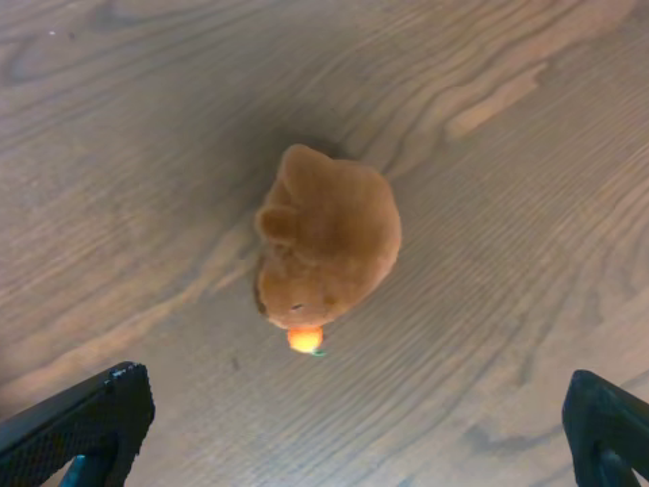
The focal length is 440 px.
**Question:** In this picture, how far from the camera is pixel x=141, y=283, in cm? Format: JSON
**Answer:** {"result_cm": 33}

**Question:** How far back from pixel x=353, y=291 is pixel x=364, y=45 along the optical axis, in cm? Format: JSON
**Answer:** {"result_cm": 12}

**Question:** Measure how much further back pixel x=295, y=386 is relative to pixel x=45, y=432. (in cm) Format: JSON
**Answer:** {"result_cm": 24}

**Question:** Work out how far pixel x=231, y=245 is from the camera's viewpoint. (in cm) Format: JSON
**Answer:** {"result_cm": 34}

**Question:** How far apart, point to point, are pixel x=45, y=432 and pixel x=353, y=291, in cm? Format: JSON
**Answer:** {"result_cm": 21}

